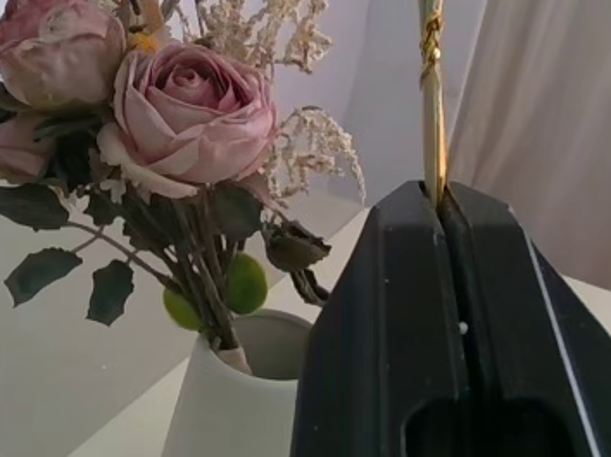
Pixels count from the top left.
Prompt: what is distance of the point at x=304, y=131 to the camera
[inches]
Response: 9.1

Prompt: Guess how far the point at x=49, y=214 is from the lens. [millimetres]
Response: 232

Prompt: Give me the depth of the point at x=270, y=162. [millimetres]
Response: 223

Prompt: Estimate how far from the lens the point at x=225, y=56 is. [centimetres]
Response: 20.0

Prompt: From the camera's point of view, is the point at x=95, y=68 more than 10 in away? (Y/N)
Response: N.

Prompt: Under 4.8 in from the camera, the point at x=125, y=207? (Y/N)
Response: N.

